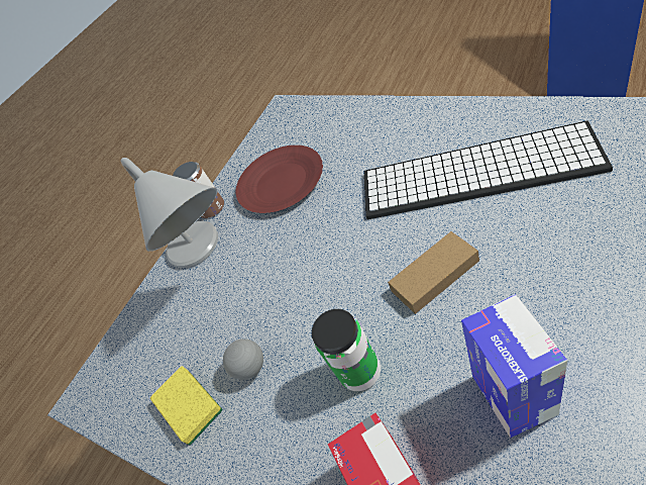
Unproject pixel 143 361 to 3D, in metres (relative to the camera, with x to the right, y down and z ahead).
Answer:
(-0.337, 0.223, 0.895)

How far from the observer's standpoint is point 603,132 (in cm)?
88.0

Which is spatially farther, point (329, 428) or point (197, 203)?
point (197, 203)

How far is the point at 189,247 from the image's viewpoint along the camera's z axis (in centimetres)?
102.3

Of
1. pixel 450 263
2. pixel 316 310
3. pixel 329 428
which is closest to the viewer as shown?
pixel 329 428

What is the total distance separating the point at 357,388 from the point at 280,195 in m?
0.49

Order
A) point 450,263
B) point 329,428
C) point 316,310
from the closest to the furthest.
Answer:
point 329,428
point 450,263
point 316,310

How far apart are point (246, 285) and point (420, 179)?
1.308 ft

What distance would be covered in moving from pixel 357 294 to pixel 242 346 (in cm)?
21.6

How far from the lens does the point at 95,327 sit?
227.6 cm

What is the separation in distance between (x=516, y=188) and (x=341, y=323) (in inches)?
17.32

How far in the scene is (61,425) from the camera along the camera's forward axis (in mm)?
1987

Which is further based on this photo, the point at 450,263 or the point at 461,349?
the point at 450,263

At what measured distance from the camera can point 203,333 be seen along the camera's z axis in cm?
89.0

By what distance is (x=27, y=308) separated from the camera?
99.37 inches

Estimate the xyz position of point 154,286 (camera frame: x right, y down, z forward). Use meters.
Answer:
(-0.356, 0.093, 1.009)

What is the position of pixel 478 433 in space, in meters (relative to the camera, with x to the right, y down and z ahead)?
(0.209, 0.256, 0.637)

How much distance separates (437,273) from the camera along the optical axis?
2.535 ft

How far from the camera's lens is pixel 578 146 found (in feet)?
2.81

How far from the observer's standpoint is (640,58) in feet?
7.29

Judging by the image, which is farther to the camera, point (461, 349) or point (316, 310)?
point (316, 310)

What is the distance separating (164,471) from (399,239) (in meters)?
0.55

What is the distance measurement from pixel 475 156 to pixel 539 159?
114mm
